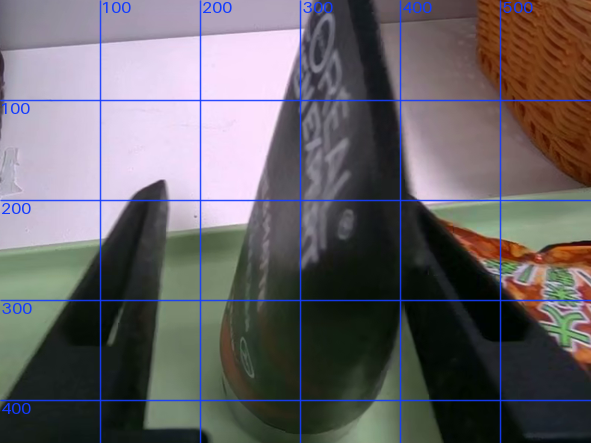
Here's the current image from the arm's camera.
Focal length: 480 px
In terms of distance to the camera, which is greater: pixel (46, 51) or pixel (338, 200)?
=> Pixel (46, 51).
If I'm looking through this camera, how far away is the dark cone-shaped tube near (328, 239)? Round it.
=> 6 cm.
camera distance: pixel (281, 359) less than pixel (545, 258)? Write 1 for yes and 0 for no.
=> 1
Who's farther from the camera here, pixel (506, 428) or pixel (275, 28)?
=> Pixel (275, 28).
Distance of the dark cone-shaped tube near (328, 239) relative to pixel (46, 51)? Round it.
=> 29 cm.
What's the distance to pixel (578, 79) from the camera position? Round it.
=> 20 cm.
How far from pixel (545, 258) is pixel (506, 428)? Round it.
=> 8 cm.
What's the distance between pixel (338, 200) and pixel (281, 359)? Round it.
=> 4 cm.
